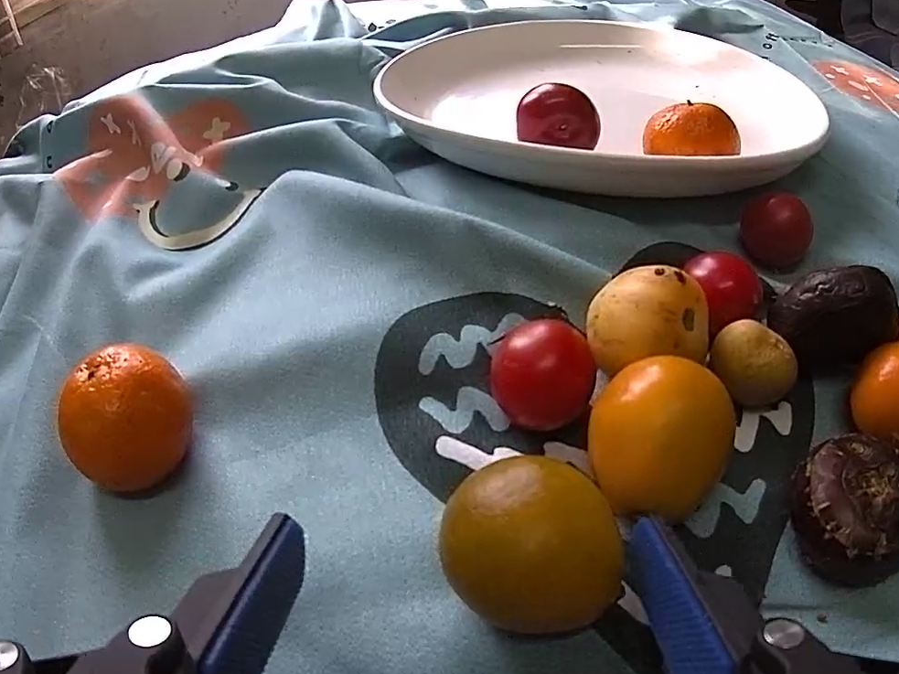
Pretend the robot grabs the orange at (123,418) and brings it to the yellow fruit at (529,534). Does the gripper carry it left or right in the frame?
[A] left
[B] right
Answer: B
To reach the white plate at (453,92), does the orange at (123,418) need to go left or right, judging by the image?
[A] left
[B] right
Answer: B
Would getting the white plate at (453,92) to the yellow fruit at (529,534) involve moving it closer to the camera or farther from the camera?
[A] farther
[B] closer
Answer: B
